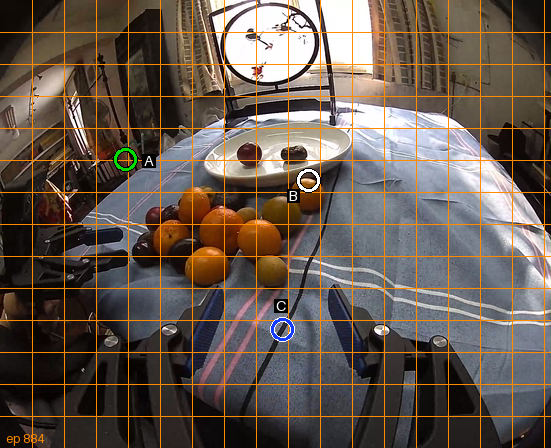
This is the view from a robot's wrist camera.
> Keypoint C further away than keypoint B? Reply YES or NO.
NO
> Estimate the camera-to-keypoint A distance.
1.913 metres
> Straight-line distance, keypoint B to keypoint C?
0.164 metres
